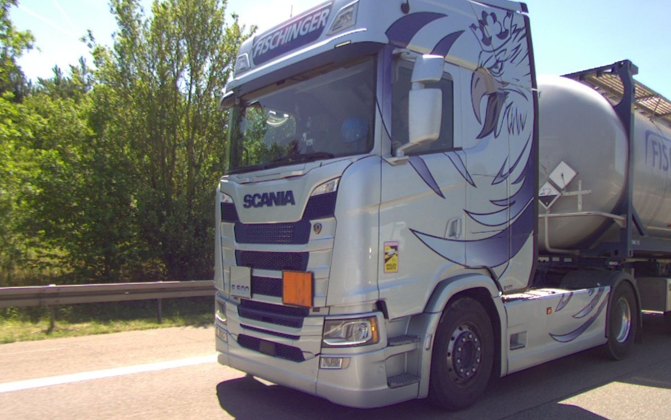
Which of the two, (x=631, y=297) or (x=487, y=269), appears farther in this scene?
(x=631, y=297)

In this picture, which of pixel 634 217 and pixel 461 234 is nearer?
pixel 461 234

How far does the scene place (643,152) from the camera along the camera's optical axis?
26.0 ft

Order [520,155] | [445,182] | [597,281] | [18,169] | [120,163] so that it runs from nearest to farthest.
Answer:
1. [445,182]
2. [520,155]
3. [597,281]
4. [18,169]
5. [120,163]

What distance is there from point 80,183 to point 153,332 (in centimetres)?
617

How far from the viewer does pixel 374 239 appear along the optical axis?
4.59 meters

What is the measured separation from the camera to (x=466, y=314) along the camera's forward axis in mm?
4988

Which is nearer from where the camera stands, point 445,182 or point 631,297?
point 445,182

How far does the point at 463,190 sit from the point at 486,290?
3.29 ft

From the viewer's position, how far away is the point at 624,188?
7.65 meters

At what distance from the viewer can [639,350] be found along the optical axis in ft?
25.9

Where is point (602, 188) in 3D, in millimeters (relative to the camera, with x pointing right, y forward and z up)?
(3590, 7560, 259)

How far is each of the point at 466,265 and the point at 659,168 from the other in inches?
200

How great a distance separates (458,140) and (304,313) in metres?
2.15

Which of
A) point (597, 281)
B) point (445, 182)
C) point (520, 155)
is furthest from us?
point (597, 281)

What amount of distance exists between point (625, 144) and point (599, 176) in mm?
538

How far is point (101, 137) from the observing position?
1282 centimetres

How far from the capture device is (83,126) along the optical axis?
14.8 m

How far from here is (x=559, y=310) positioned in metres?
6.14

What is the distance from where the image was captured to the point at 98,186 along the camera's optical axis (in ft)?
45.6

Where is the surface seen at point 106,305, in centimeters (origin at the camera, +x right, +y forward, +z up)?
(-532, 1218, -213)

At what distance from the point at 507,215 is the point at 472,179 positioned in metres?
0.71

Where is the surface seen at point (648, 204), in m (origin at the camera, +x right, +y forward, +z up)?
(4.69, 8.46, 0.06)
